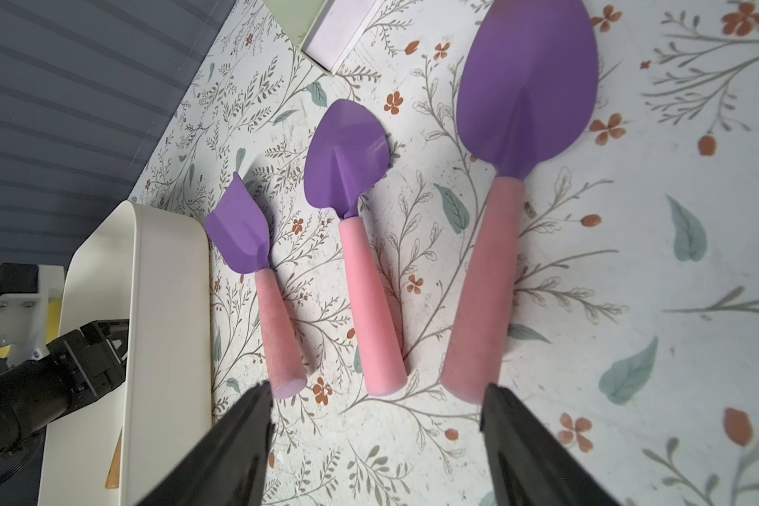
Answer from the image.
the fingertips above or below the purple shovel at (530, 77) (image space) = below
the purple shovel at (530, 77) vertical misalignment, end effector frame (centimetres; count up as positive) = 7.5
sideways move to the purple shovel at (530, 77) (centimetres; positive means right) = 8.2
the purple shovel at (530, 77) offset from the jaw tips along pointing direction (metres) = 0.131
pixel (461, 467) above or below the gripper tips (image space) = below
